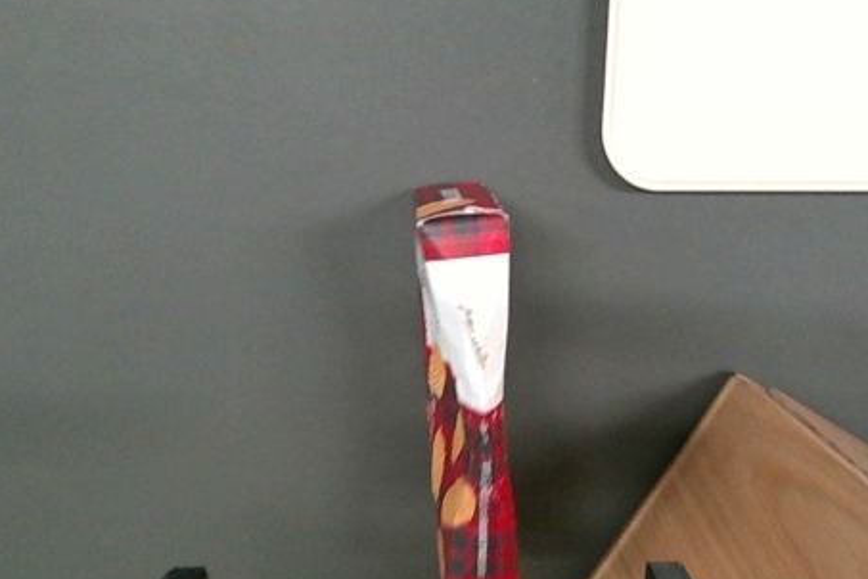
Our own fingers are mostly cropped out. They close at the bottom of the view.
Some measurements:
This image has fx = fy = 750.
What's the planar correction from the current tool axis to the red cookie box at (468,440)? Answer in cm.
right by 0.9 centimeters, down by 3.3 centimeters
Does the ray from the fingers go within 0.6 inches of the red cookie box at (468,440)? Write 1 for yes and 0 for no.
0
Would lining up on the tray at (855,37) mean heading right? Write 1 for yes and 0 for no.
1
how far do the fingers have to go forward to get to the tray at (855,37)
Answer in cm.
28.1 centimeters
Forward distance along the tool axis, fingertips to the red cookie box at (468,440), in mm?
198 millimeters
